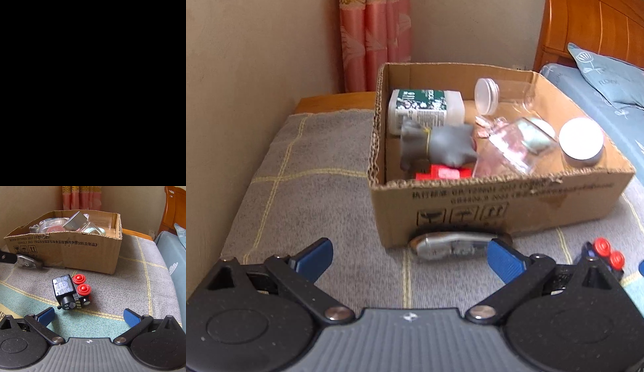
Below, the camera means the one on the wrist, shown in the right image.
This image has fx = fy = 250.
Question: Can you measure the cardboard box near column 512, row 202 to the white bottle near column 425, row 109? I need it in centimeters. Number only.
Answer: 13.7

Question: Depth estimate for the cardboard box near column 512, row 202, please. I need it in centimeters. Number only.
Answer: 17.1

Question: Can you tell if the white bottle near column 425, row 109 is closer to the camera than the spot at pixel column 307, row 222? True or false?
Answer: False

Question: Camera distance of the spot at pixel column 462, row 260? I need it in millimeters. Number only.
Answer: 197

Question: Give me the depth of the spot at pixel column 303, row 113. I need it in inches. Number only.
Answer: 14.0

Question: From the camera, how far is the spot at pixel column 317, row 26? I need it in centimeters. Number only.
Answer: 44.3

